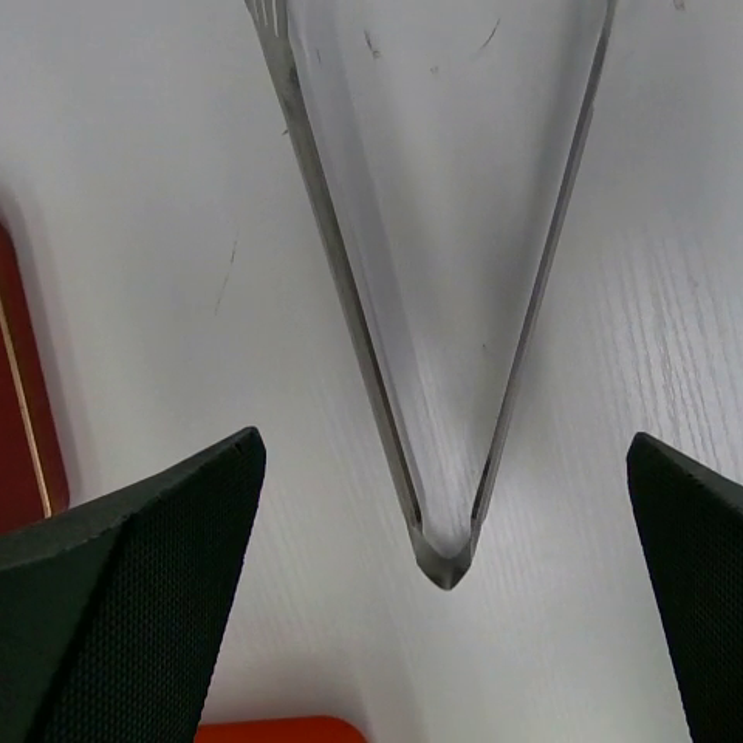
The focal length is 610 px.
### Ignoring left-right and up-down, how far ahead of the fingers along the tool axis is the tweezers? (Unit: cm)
Around 15.3 centimetres forward.

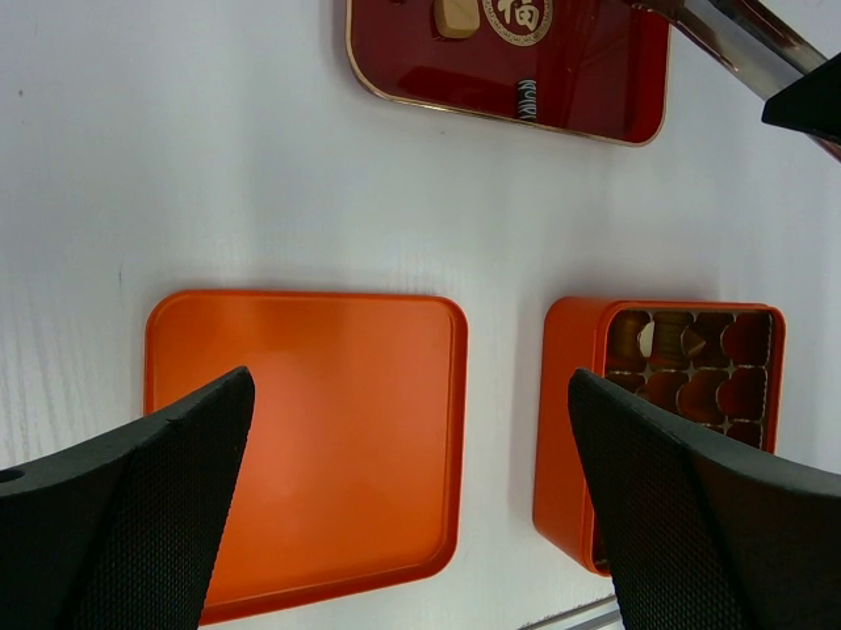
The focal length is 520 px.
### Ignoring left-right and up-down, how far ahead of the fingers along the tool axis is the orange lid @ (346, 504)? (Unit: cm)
Around 3.4 centimetres forward.

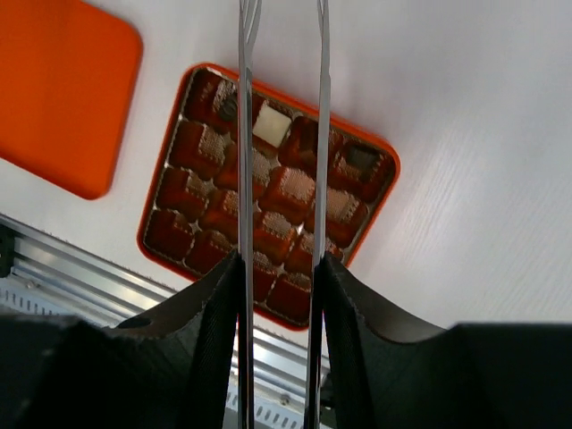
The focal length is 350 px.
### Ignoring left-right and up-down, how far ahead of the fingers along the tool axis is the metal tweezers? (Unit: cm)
Around 23.5 centimetres forward.

